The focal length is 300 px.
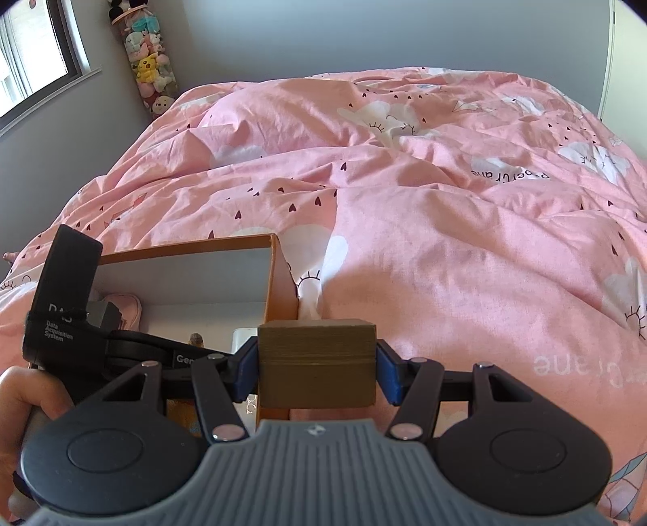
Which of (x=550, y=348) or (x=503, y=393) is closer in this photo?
(x=503, y=393)

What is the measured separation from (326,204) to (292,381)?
32.5 cm

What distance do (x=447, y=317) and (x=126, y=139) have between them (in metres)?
2.06

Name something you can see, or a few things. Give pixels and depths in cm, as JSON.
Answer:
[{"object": "small brown lidded box", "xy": [318, 360], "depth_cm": 12.5}, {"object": "pink bedcover", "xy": [465, 243], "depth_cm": 25.6}]

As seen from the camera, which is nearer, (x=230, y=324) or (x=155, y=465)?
(x=155, y=465)

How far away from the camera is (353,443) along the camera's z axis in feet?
0.17

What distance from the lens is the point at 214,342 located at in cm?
33.8

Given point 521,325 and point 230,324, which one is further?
point 230,324

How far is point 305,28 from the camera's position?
1.36 m

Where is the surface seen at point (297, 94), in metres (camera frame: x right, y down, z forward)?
(-0.042, -0.373, 0.554)

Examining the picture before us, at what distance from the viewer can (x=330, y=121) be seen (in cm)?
53.3

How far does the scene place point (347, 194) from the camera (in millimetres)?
373

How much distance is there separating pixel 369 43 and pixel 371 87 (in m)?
1.16

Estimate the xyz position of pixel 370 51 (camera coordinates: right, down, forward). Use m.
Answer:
(0.313, -1.316, 1.429)

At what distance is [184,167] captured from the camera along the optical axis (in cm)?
58.7

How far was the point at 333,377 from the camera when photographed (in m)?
0.12

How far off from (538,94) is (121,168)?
4.253ft

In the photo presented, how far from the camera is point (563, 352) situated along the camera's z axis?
0.16 meters
